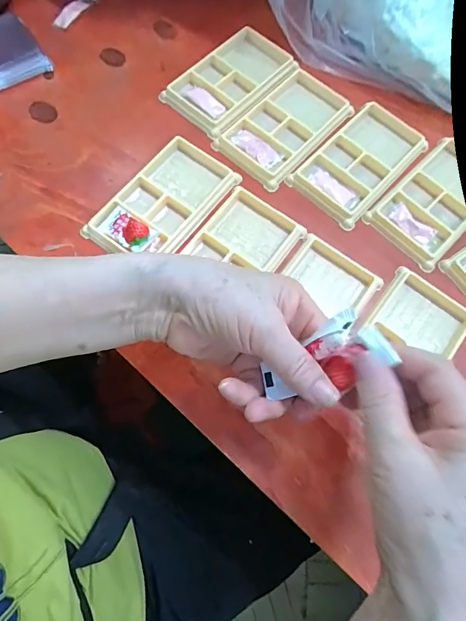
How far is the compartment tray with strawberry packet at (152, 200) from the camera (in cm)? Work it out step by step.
Edges: (110, 252), (208, 154)
Physical span ≈ 12.8 cm
Apparent span = √((208 - 110)² + (252 - 154)²) = 139 px
Focal length ≈ 400 px
Depth = focal length × physical span / apparent span = 400 × 12.8 / 139 = 36.8 cm
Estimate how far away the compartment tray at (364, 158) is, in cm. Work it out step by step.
Edges: (400, 119), (318, 207)
Physical span ≈ 12.0 cm
Apparent span = √((400 - 318)² + (207 - 119)²) = 120 px
Depth = focal length × physical span / apparent span = 400 × 12.0 / 120 = 40.0 cm
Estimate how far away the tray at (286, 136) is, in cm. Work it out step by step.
Edges: (241, 169), (326, 85)
Physical span ≈ 12.0 cm
Apparent span = √((326 - 241)² + (169 - 85)²) = 120 px
Depth = focal length × physical span / apparent span = 400 × 12.0 / 120 = 40.0 cm
